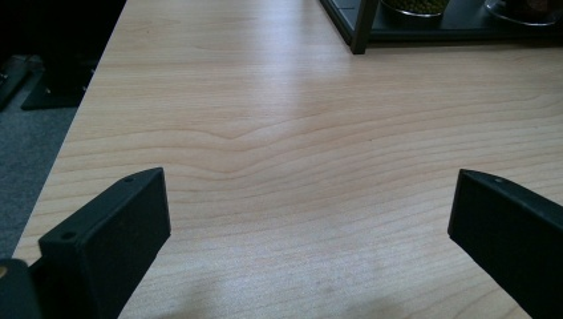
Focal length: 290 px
Operator: Guess how far the spot at pixel (x=489, y=226) is from the lens. Answer in meters. Return JSON.
Robot: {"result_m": 0.078}
Operator: Guess how far the spot at pixel (x=223, y=261) is from the lens. Answer in meters. Return JSON.
Robot: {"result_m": 0.119}
Operator: Guess how far the spot at pixel (x=47, y=198) is from the lens. Answer in meters. Return JSON.
Robot: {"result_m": 0.135}
Operator: Guess how far the spot at pixel (x=292, y=289) is from the lens. Answer in meters. Return JSON.
Robot: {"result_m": 0.112}
Operator: Guess how far the spot at pixel (x=181, y=89) is from the lens. Answer in meters. Return JSON.
Robot: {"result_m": 0.195}
Operator: Guess how far the spot at pixel (x=222, y=25) is from the lens. Answer in meters. Return JSON.
Robot: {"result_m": 0.261}
